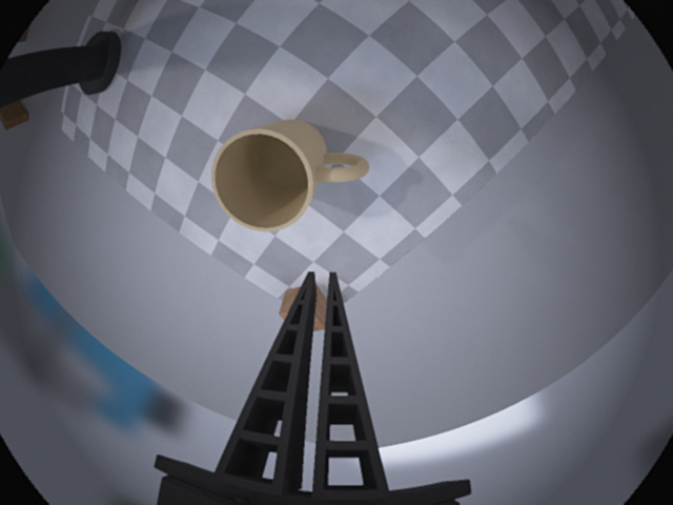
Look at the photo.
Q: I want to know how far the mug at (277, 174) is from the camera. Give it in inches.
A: Estimated at 8.7 inches.
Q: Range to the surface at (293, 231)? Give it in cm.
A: 26.3 centimeters.
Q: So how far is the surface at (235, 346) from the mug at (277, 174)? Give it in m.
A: Somewhere around 1.710 meters.
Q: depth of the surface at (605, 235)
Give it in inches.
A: 32.3 inches, roughly.
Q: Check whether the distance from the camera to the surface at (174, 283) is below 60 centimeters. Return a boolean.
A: False
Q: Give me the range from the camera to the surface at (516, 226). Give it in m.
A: Roughly 0.881 meters from the viewpoint.
